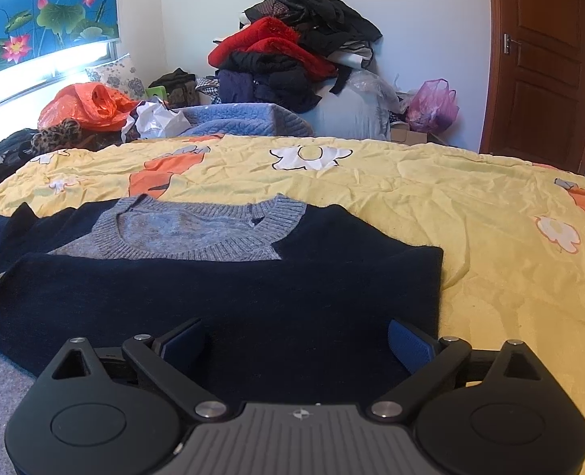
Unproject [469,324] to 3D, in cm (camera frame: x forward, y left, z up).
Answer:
(14.0, -9.8, -4.7)

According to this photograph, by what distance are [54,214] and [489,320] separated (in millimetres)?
425

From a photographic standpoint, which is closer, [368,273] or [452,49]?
[368,273]

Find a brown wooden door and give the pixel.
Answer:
[541, 71]

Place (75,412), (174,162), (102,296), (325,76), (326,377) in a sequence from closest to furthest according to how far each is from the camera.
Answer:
(75,412) < (326,377) < (102,296) < (174,162) < (325,76)

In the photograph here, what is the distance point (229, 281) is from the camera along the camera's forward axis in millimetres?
174

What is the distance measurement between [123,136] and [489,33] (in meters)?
2.090

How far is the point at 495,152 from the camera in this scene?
5.349ft

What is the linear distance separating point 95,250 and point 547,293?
13.95 inches

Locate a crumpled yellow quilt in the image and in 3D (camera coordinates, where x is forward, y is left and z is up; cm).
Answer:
(444,192), at (25.8, -14.5, 4.5)

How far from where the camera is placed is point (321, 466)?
0.039m

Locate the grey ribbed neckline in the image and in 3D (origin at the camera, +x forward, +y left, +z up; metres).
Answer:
(207, 232), at (0.235, 0.068, 0.004)

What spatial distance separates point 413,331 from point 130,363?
102 millimetres

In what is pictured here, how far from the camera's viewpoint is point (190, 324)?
0.382ft

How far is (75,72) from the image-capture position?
153.0 centimetres

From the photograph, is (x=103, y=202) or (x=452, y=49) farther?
(x=452, y=49)

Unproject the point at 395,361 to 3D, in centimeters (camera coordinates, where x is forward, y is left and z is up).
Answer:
(11.5, -4.4, -5.3)

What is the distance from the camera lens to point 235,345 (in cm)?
13.8

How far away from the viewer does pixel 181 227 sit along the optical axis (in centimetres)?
23.8

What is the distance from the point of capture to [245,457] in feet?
0.134
